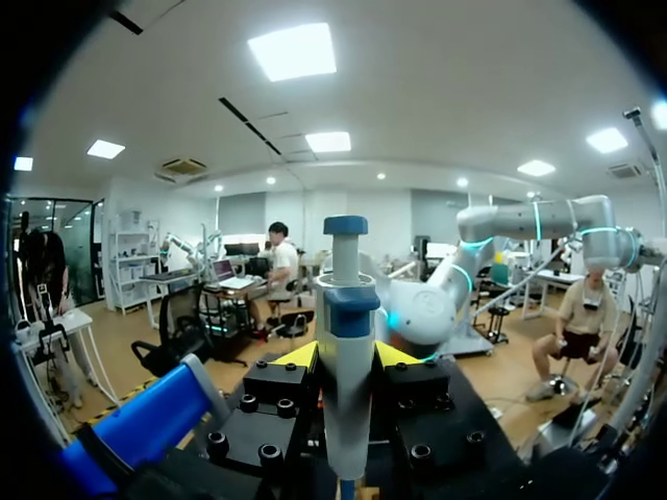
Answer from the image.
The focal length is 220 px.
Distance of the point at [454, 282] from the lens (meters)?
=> About 0.432 meters.
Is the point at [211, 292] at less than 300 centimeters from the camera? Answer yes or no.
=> Yes.
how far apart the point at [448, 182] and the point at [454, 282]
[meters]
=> About 4.881 meters.
